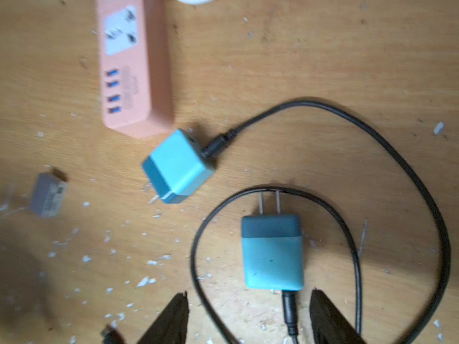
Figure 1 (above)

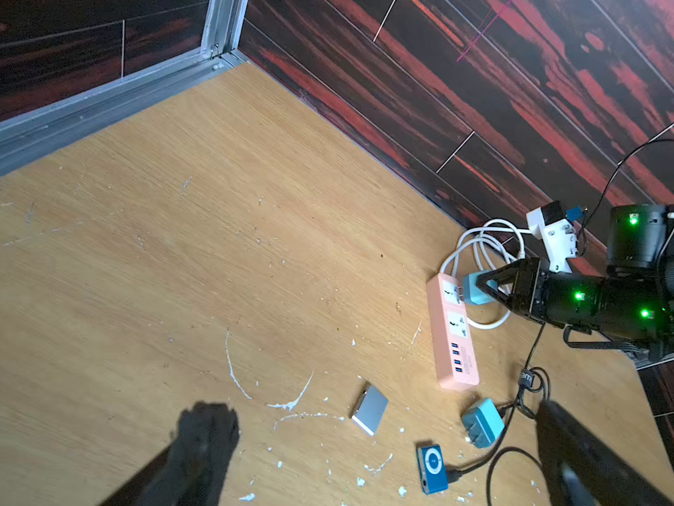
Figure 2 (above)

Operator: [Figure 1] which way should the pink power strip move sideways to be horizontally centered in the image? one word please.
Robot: right
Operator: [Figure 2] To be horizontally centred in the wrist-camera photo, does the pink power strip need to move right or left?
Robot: left
